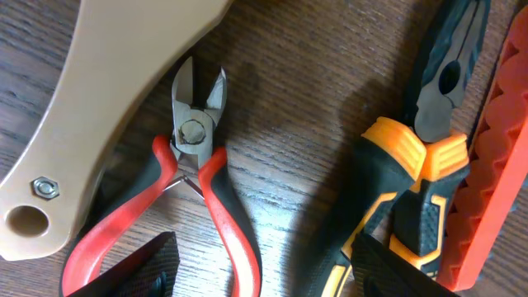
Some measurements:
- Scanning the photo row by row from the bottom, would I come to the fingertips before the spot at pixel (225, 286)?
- no
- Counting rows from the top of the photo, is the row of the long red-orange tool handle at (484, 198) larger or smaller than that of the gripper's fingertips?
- smaller
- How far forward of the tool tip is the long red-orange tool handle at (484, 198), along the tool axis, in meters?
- 0.016m
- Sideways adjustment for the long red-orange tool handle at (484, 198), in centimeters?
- 8.8cm to the right
